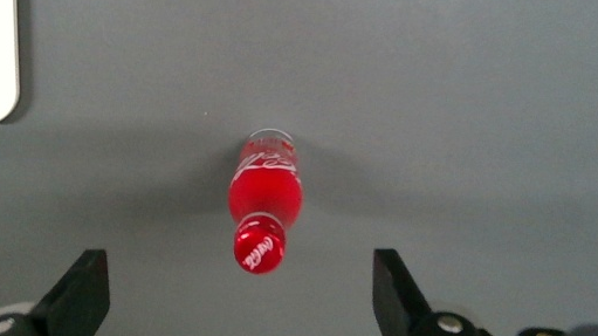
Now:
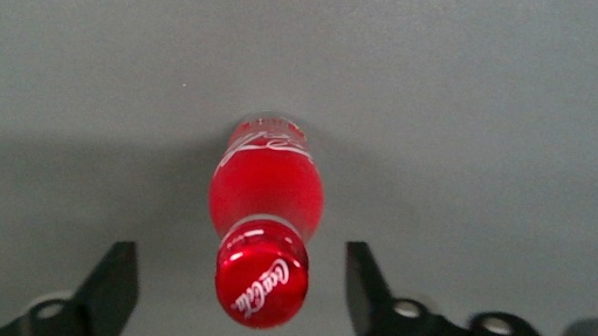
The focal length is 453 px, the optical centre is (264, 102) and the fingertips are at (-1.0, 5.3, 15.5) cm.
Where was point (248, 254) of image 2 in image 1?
[251, 235]
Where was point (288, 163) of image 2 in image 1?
[276, 177]
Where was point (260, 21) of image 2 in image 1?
[260, 64]
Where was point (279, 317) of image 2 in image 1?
[268, 268]
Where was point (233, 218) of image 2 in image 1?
[242, 213]
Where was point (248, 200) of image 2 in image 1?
[251, 203]
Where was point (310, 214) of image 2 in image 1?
[290, 210]
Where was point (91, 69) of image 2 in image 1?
[137, 104]
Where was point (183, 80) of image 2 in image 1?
[204, 109]
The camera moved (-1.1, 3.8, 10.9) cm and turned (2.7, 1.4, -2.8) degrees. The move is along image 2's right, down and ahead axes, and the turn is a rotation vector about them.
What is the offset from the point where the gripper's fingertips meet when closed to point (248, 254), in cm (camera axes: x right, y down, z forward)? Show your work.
Match in image 1: (251, 235)
Lens distortion: small, but the point shifts too little to triangulate reliably
Depth by eye: about 13.6 cm
Right of the camera = (x - centre x) * depth / focal length = (248 - 264) * 13.6 / 453 = -0.5 cm
Down from the camera = (y - centre y) * depth / focal length = (254 - 102) * 13.6 / 453 = 4.6 cm
Offset = (right, down, depth) - fingertips = (-0.5, 4.6, 13.6) - (-1.0, 5.3, 15.5) = (0.5, -0.7, -1.9) cm
Between the fingers? yes
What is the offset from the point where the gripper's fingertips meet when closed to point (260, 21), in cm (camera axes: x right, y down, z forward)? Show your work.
Match in image 1: (260, 64)
Lens distortion: small
Corrected for the turn = (260, 64) rotated by (-2.7, -1.4, 2.8) degrees = (250, 85)
Shift in y = 85 - 21 = 64 px
Pixels from centre = 85 - 102 = -17 px
Depth = (focal length * move down - pixels from centre * move ahead) / shift = (453 * 3.8 - (-17) * 10.9) / 64 = (1721.4 - (-185.3)) / 64 = 1906.7 / 64 = 29.8 cm
Right of the camera = (x - centre x) * depth / focal length = (260 - 264) * 29.8 / 453 = -0.3 cm
Down from the camera = (y - centre y) * depth / focal length = (21 - 102) * 29.8 / 453 = -5.3 cm
Offset = (right, down, depth) - fingertips = (-0.3, -5.3, 29.8) - (-1.0, 5.3, 15.5) = (0.7, -10.6, 14.3) cm
Between the fingers? no
